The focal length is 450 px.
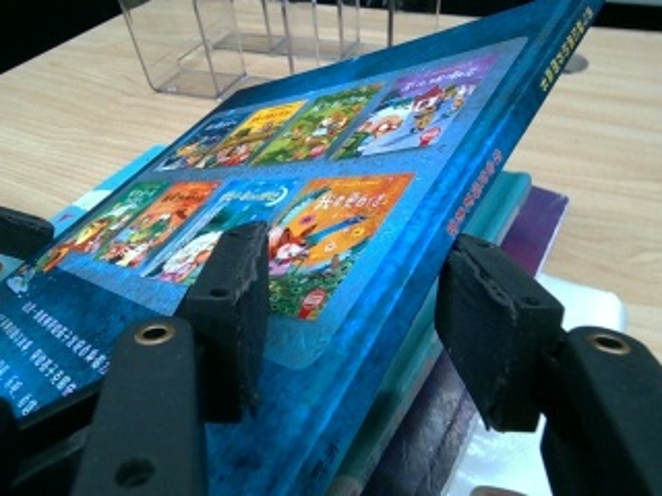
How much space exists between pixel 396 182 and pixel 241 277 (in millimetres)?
48

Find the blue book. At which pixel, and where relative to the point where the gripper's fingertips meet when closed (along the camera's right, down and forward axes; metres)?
[346, 156], offset (-0.001, -0.038, 0.030)

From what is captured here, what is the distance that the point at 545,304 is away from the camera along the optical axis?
7.2cm

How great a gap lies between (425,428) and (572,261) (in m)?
0.152

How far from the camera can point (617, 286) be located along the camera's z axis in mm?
231

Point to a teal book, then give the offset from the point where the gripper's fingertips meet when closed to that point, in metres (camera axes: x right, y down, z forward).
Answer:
[501,195], offset (0.059, -0.029, 0.059)

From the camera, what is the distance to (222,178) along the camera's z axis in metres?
0.186

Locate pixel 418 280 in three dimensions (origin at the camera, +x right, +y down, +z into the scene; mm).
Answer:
(16, 6, 84)

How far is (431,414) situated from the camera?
14.5 centimetres

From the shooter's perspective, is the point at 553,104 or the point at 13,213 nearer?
the point at 13,213

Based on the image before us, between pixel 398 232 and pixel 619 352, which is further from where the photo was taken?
pixel 398 232

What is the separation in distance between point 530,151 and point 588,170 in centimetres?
3.8

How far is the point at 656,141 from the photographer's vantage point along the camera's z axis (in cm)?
31.4

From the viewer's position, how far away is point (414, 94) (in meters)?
0.156

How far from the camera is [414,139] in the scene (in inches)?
4.82

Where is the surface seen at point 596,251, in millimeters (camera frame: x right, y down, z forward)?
(145, 2, 248)

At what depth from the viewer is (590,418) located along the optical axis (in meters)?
0.059

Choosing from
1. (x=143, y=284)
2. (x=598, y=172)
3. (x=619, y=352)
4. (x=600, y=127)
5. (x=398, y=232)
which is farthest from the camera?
(x=600, y=127)

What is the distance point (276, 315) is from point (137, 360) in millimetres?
34
